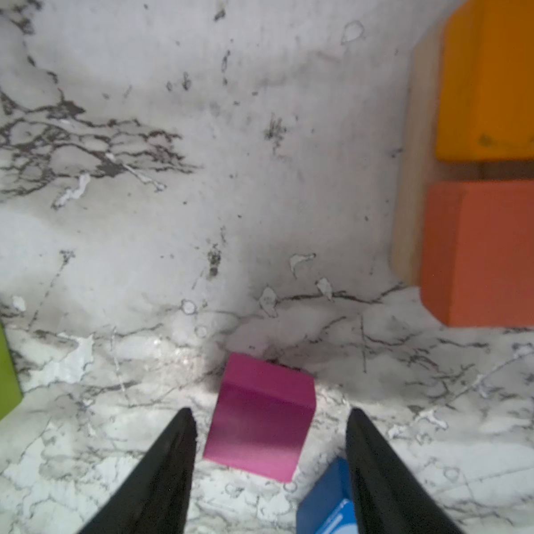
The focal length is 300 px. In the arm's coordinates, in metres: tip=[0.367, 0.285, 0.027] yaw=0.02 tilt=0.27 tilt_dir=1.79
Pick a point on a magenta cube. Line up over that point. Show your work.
Magenta cube: at (265, 403)
Where the gripper would land: (269, 428)
Offset right in the image ≈ -0.002 m
Offset up in the image ≈ 0.010 m
Image right, in the arm's axes = (cos(yaw), sin(yaw)) = (cos(0.02), sin(0.02)) = (1.000, 0.020)
Image up, in the arm's axes = (-sin(yaw), cos(yaw)) = (-0.020, 1.000)
Move = offset right × image right + offset up × image up = -0.002 × (1.000, 0.020) + 0.010 × (-0.020, 1.000) = (-0.002, 0.010) m
Goal = tip + move = (0.367, 0.285) + (-0.002, 0.010) = (0.365, 0.295) m
Length of the move = √((-0.002)² + 0.010²) = 0.010 m
Lined up already (within 0.02 m)? 0.010 < 0.02, so yes
